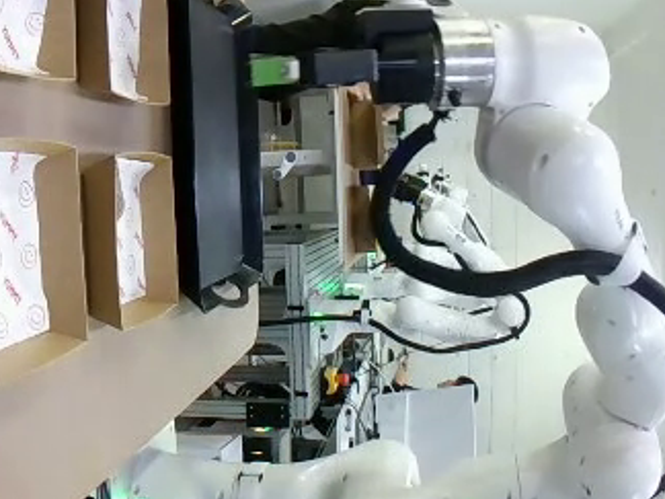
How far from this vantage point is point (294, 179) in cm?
289.9

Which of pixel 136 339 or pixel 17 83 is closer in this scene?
pixel 17 83

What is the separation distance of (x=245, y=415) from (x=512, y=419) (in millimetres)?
2122

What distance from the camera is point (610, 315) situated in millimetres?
691

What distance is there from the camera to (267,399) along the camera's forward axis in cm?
263.2

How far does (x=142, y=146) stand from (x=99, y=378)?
24.0 cm

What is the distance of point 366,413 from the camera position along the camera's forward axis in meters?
3.004

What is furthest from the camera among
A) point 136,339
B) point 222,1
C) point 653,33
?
point 653,33

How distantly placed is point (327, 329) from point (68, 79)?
86.05 inches

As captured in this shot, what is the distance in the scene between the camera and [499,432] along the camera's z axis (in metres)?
4.231

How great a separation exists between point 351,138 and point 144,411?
2.094m

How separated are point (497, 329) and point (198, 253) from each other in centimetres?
200.7

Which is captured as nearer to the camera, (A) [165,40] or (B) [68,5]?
(B) [68,5]

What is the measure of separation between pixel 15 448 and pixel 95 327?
0.153m

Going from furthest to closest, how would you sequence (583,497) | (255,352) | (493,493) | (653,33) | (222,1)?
(653,33), (255,352), (222,1), (493,493), (583,497)

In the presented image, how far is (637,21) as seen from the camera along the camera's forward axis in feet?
13.832

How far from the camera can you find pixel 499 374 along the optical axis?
419.9 centimetres

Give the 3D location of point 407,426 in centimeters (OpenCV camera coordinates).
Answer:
(29.6, 67.5, 280.5)

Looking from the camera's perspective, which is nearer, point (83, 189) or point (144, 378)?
point (83, 189)

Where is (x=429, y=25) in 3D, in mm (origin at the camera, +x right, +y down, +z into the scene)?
(89, -198, 638)

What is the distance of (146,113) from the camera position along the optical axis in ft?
2.378

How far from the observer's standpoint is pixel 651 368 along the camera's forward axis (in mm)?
694

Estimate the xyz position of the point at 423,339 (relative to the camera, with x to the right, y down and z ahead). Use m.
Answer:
(0.330, 0.319, 2.636)
